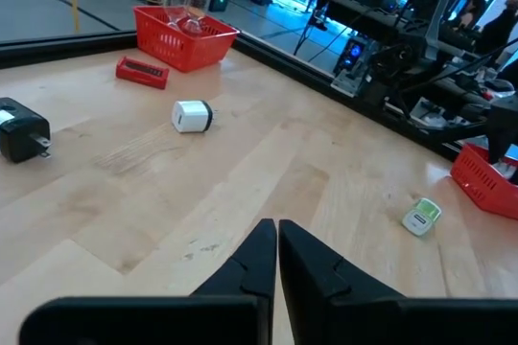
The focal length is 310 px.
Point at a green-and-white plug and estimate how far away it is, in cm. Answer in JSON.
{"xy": [422, 215], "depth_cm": 33.2}
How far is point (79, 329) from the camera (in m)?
0.036
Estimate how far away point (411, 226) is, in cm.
34.0
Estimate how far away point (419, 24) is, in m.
0.534
